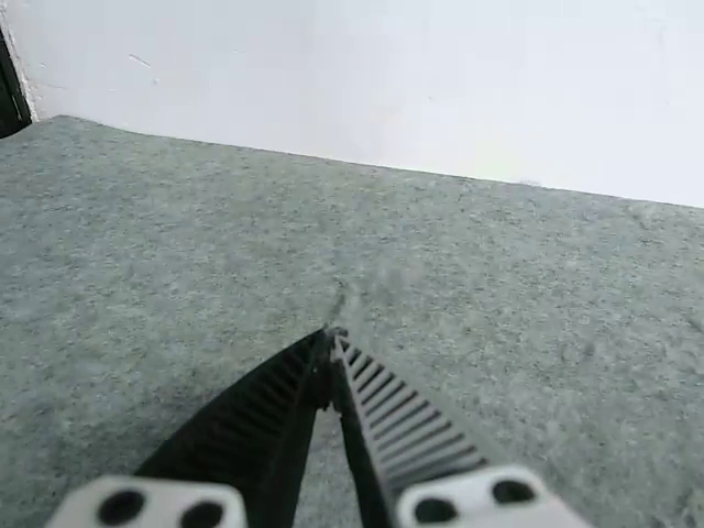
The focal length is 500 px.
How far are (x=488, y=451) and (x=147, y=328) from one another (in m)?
0.24

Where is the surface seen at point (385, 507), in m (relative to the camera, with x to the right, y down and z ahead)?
(0.005, 0.037, 0.076)

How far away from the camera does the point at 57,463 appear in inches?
8.64

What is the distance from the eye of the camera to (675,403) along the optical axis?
255 millimetres

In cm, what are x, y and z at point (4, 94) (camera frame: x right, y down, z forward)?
(-36.0, -17.7, 51.4)

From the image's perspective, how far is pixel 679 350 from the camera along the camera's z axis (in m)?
0.29

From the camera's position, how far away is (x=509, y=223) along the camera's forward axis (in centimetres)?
38.9

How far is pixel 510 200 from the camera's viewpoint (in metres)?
0.42

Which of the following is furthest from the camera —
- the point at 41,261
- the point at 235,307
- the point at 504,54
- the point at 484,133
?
the point at 484,133

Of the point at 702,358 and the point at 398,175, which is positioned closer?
the point at 702,358

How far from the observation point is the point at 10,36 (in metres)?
0.48

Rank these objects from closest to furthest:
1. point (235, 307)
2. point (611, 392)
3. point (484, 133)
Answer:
point (611, 392) → point (235, 307) → point (484, 133)

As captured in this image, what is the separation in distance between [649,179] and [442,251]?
20.3 centimetres

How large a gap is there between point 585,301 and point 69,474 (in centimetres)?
29.7

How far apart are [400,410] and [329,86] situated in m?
0.38

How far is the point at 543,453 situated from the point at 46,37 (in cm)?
54.3

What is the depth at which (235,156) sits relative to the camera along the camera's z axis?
0.47 m

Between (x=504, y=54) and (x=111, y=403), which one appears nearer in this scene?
(x=111, y=403)

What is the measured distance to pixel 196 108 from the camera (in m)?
0.48

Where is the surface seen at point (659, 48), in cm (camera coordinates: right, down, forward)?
(22.4, -15.7, 36.1)

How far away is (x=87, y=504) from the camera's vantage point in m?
0.07

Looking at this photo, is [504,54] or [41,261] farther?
[504,54]

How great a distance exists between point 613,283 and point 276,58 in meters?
0.32
